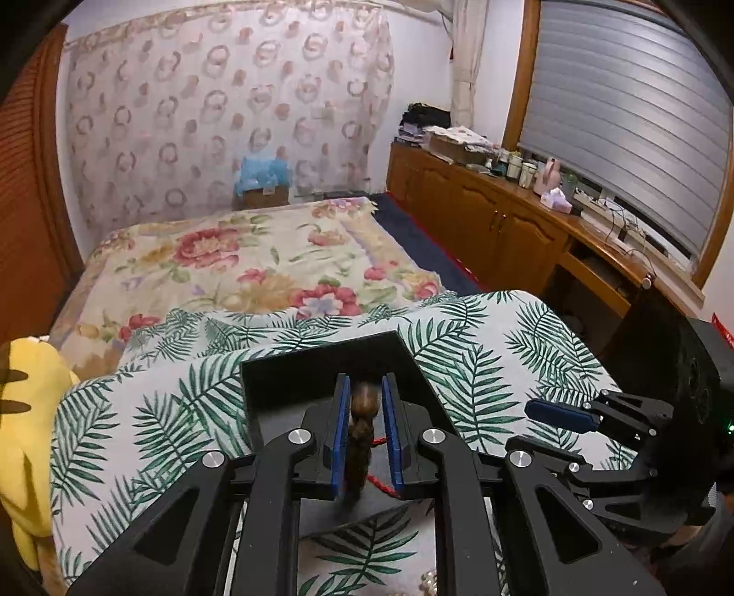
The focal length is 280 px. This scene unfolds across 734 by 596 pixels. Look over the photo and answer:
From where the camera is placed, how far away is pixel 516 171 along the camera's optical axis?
4.575 ft

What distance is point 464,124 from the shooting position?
162.0 centimetres

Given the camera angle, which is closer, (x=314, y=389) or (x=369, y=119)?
(x=314, y=389)

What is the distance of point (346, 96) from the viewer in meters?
1.522

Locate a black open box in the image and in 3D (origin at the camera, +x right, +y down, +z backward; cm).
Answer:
(321, 353), at (-3.4, 3.2, -21.1)

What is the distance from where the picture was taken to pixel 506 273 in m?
1.347

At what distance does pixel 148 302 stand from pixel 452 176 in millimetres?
1643

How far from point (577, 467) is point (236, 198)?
6.639ft

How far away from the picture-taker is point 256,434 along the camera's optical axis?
172 mm

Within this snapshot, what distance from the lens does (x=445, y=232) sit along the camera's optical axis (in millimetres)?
1689

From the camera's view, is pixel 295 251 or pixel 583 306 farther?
pixel 583 306

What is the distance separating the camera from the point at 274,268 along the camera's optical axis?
86.0 centimetres

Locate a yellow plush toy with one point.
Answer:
(28, 413)

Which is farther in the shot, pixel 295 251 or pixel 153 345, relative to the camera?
pixel 295 251

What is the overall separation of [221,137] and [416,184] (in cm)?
137.4

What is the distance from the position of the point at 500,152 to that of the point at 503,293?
1584 mm

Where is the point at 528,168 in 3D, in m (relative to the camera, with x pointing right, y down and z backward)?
(0.936, -0.837, -1.289)

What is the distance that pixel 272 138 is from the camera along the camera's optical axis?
1.558 meters

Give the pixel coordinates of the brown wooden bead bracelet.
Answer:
(365, 404)

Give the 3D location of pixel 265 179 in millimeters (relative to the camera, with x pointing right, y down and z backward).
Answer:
(-660, -863, -1616)
